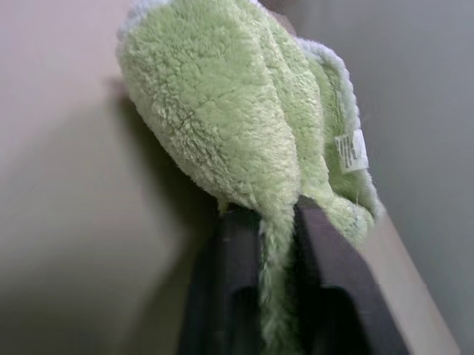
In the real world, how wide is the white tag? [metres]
0.012 metres
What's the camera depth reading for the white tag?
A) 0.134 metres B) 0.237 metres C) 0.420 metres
A
